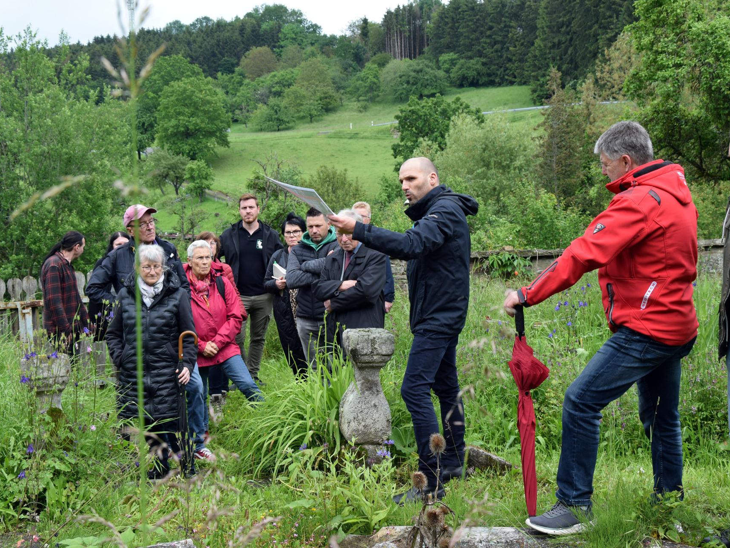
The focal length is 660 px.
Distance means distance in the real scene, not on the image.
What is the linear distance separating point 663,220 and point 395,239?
139 cm

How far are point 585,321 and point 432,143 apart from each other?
45397 mm

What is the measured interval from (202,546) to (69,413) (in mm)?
1627

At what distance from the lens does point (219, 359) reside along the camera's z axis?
236 inches

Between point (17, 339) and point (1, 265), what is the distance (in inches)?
585

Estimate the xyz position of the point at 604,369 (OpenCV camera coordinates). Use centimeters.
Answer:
(114, 46, 315)

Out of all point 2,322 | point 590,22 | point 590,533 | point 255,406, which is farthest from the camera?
point 590,22

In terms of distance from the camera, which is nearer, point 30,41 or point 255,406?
point 255,406

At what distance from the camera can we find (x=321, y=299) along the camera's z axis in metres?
6.05

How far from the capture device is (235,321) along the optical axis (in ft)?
20.0

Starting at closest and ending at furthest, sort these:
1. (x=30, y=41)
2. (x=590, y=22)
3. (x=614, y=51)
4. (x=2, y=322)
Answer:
(x=2, y=322) → (x=30, y=41) → (x=614, y=51) → (x=590, y=22)

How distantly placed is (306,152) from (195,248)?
56.0 m

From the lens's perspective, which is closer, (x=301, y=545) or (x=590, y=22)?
(x=301, y=545)

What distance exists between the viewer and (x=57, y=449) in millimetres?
3919

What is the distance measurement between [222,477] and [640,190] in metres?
2.29

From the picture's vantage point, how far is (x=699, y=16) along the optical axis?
69.3 ft

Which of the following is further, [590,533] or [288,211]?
[288,211]

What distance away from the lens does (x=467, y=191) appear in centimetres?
3078

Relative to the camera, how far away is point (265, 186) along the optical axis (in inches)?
487

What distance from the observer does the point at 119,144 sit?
21227 millimetres

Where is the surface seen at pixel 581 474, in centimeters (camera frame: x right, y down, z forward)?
(106, 98, 325)

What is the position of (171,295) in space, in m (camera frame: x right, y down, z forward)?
(-1.48, 0.16, 4.98)

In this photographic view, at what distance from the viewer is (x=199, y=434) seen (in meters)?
5.30
